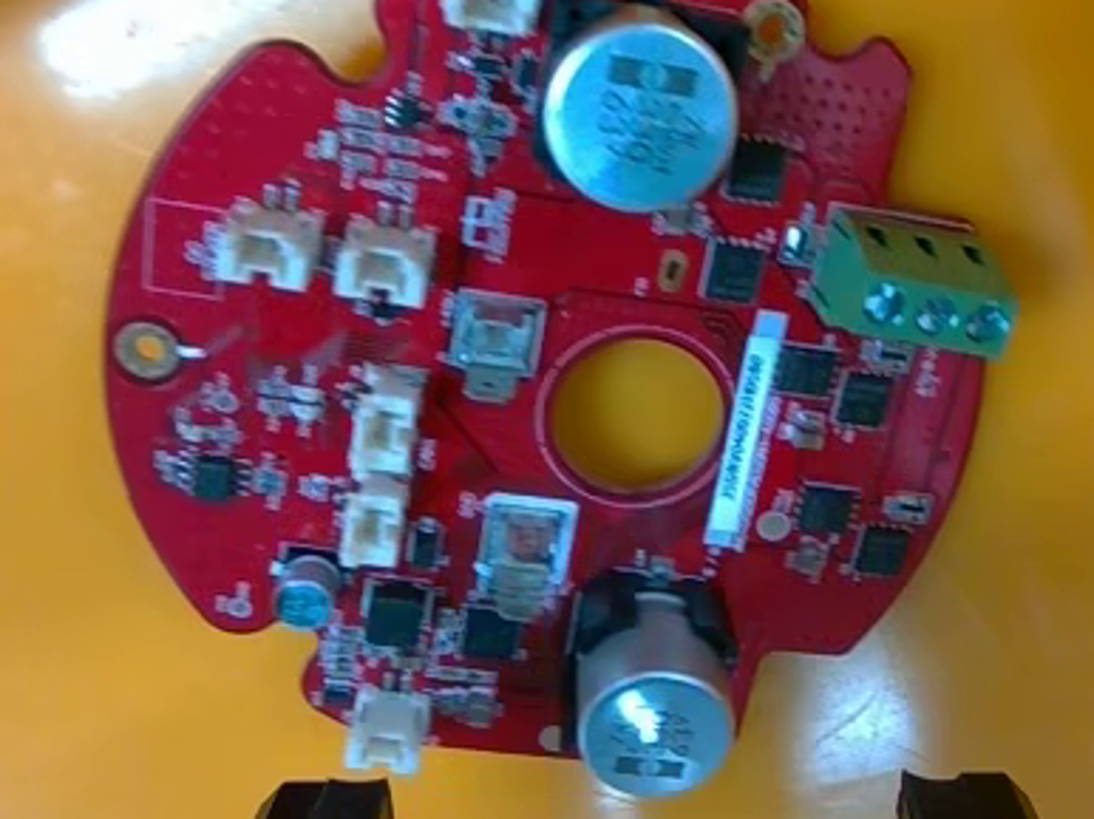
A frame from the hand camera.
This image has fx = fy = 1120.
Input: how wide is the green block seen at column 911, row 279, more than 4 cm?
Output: nope
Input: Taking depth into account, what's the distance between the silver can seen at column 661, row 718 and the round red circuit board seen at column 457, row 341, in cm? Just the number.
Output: 4.3
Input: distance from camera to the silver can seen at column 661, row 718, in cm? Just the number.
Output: 11.2
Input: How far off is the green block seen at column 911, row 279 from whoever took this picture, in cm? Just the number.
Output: 10.1
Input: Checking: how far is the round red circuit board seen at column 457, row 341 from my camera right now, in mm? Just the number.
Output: 112
